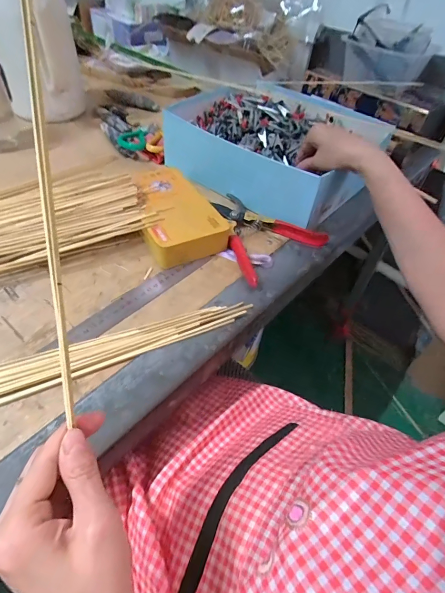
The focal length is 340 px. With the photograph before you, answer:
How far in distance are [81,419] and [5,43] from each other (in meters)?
0.72

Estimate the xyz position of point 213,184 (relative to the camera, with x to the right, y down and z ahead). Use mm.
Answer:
(-15, -187, 573)

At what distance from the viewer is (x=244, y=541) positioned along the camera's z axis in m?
0.28

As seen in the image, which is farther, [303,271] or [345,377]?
[345,377]

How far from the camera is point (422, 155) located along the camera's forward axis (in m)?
0.70

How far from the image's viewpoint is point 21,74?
641 millimetres

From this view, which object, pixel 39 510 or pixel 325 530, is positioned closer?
pixel 39 510

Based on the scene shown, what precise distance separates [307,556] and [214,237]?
0.35 metres

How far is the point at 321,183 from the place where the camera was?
461 millimetres

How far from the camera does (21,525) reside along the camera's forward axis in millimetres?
174

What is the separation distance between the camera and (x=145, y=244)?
476mm

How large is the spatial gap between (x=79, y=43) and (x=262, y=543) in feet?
4.11

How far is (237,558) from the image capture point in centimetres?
27.2

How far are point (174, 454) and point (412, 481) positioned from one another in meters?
0.24

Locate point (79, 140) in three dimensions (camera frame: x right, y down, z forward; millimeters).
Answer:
(-287, -314, 688)

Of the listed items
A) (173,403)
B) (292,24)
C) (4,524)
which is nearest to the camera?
(4,524)

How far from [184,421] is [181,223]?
0.26 metres

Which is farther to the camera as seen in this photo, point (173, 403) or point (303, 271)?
point (303, 271)

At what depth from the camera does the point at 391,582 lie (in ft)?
0.56

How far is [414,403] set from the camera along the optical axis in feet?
3.56

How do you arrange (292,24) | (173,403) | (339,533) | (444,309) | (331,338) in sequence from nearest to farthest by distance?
(339,533) → (173,403) → (444,309) → (292,24) → (331,338)

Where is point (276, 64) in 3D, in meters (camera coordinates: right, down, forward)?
(0.133, -0.577, 0.851)
